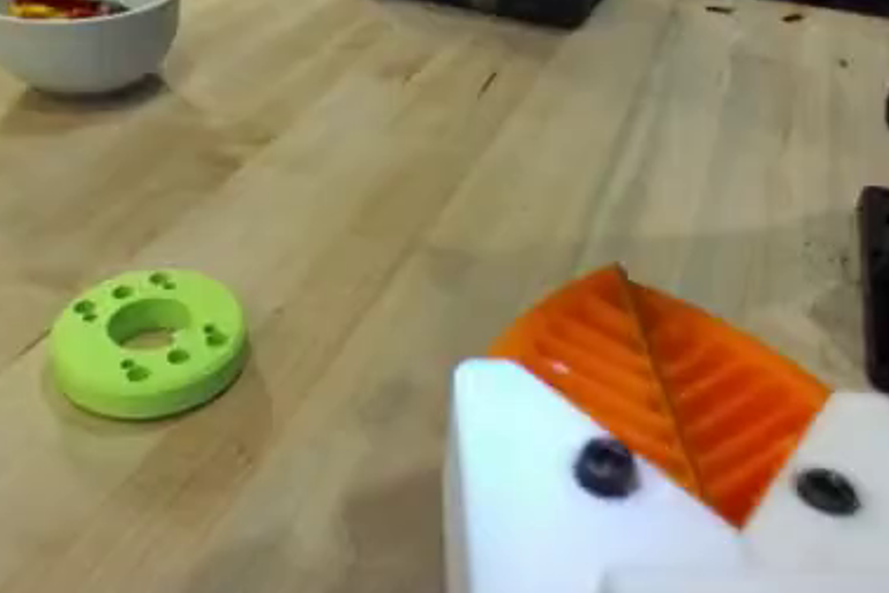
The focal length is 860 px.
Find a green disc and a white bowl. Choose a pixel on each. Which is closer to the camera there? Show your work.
Green disc: pixel (146, 335), depth ~ 41.7 cm
White bowl: pixel (78, 55), depth ~ 57.7 cm
Depths: 41.7 < 57.7
Closer to the camera: green disc
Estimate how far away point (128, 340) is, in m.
0.412
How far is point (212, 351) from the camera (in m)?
0.386
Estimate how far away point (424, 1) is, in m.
0.836
